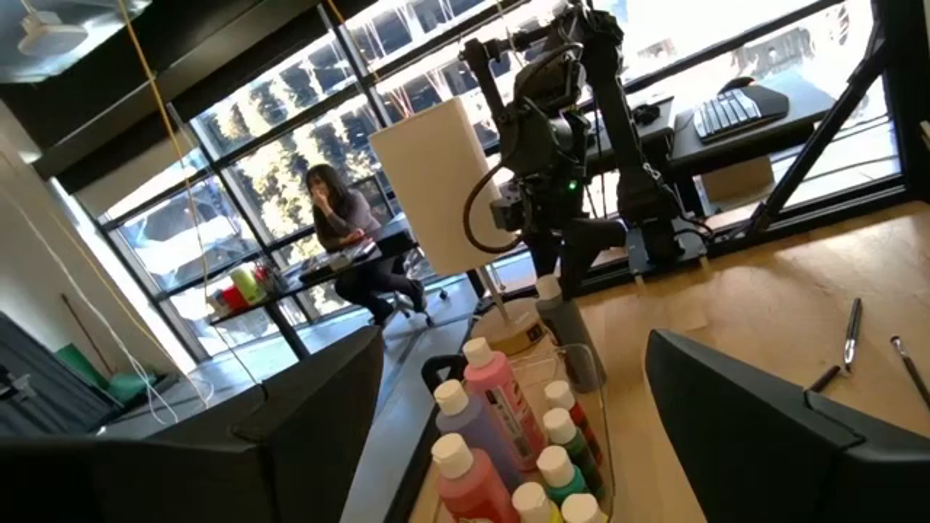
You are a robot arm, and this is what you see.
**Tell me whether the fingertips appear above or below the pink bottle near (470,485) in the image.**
above

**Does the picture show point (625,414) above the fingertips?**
no

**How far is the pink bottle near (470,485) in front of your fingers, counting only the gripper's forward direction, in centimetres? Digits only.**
18.7

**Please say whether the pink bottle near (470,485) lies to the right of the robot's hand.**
no

